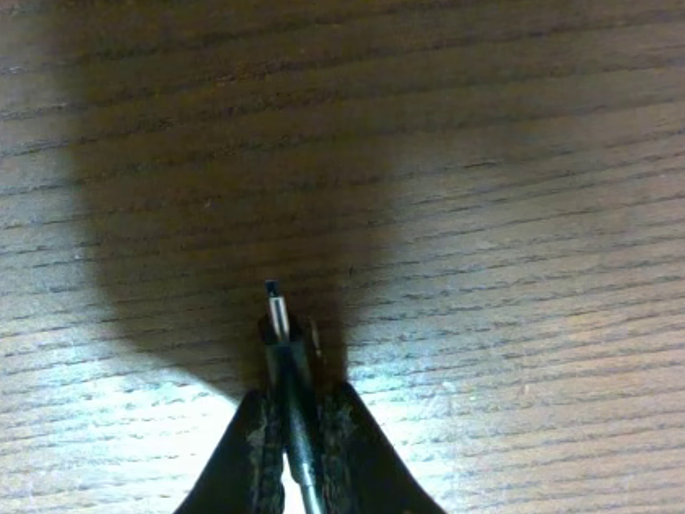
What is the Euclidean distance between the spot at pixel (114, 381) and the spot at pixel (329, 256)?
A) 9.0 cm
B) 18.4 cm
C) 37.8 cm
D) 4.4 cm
D
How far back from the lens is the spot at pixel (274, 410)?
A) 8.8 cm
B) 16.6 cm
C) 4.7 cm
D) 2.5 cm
A
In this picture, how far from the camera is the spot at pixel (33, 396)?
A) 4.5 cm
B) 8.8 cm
B
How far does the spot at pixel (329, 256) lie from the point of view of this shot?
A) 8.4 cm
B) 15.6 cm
A
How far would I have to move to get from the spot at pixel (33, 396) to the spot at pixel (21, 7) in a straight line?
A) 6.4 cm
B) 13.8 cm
A
